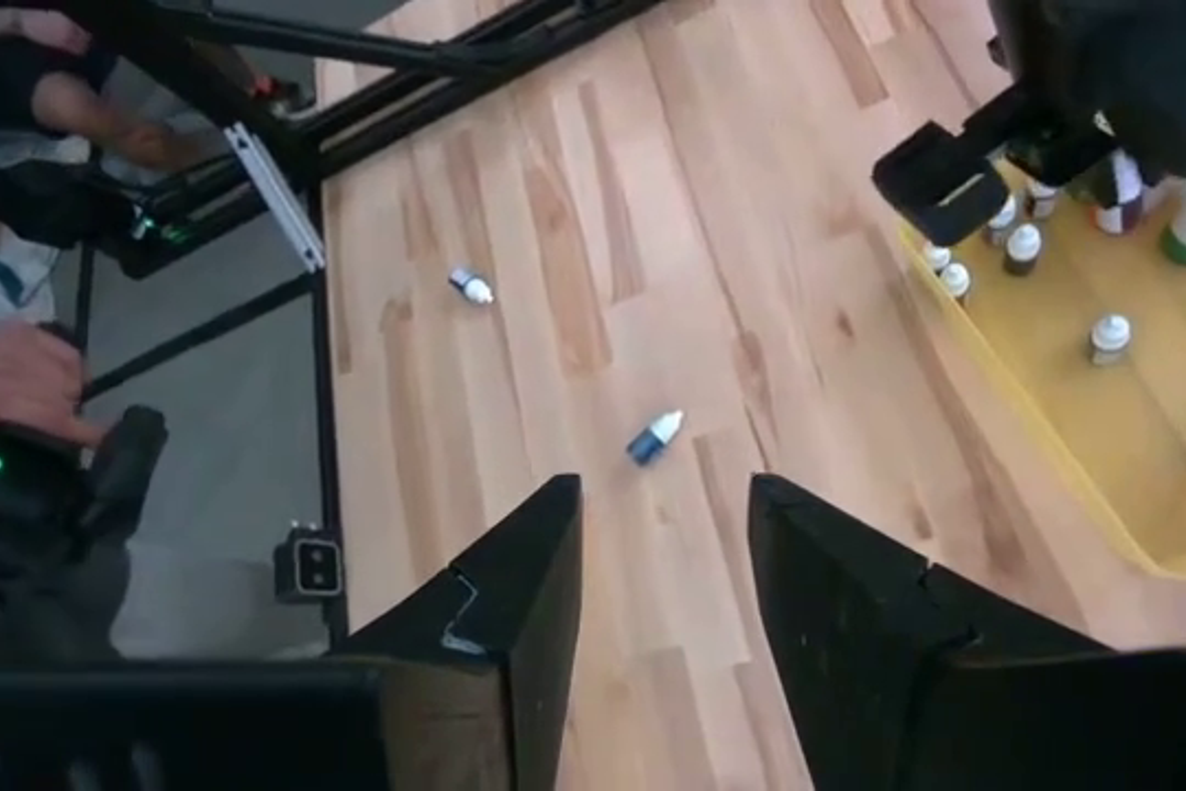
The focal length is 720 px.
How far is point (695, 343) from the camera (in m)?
0.55
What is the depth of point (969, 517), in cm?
43.7
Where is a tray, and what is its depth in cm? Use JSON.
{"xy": [1134, 418], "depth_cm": 41.9}
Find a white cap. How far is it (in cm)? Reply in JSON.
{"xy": [1110, 337], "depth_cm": 40.3}
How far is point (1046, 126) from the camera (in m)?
0.29
